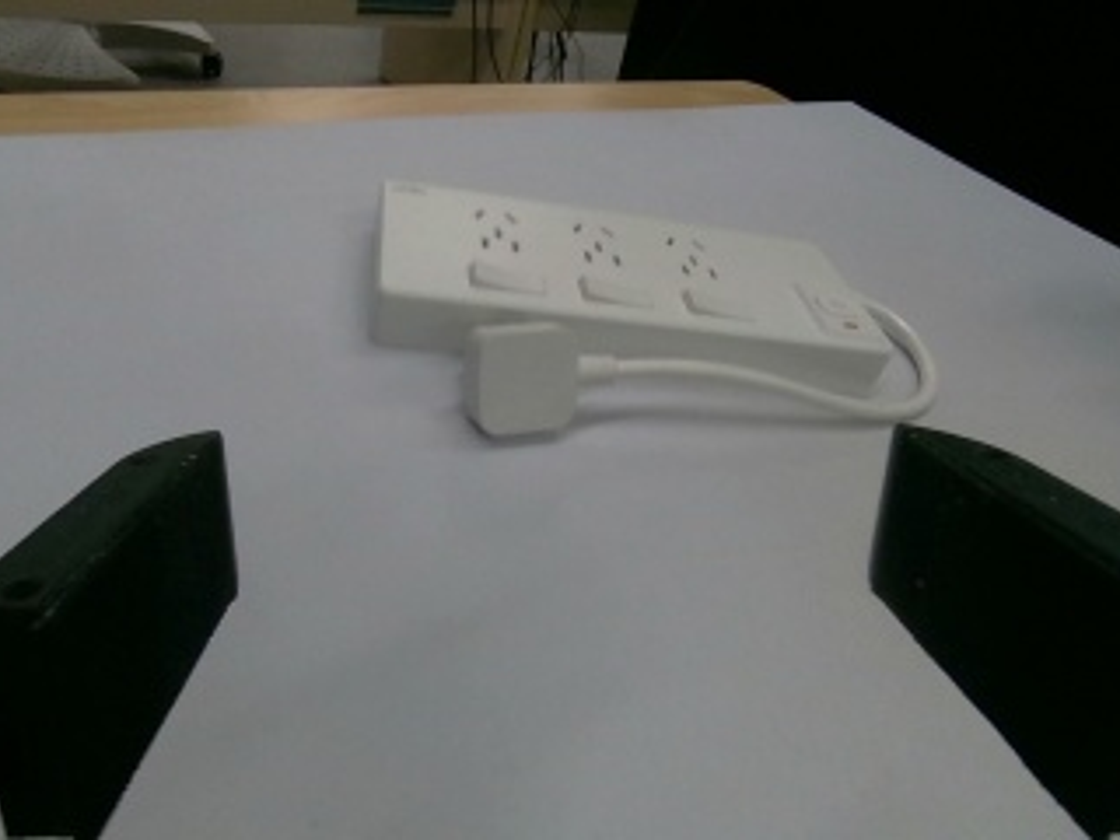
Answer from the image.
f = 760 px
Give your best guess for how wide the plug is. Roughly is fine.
4 centimetres
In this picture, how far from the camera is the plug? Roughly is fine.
25 centimetres
